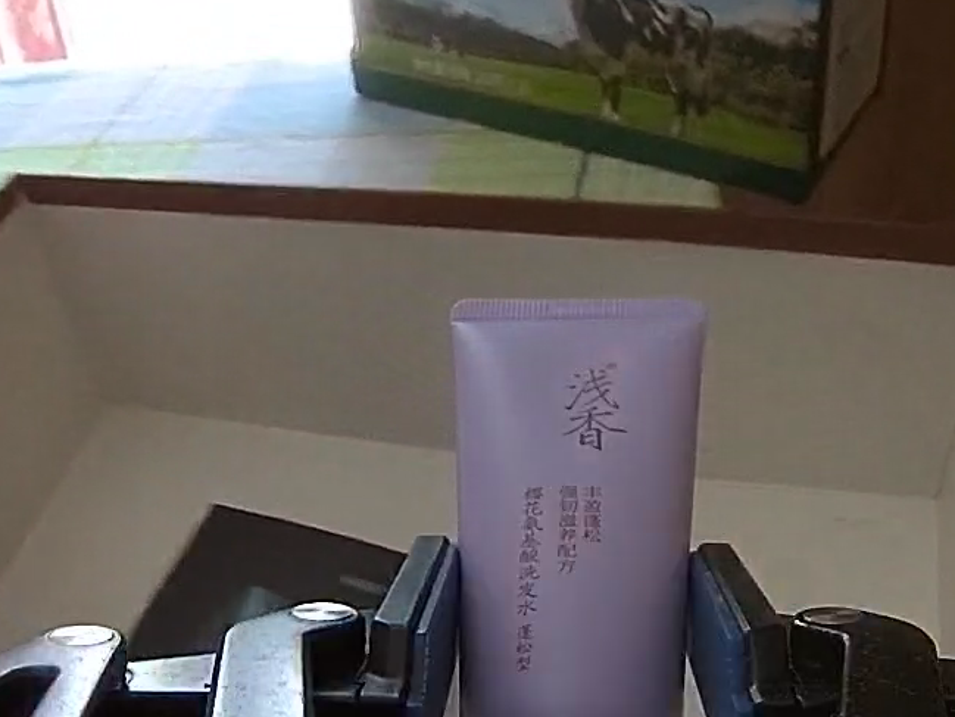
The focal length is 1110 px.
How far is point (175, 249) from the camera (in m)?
0.363
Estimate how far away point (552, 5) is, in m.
0.512
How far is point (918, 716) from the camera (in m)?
0.077
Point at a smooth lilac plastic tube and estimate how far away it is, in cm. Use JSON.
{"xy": [573, 464], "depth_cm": 12.1}
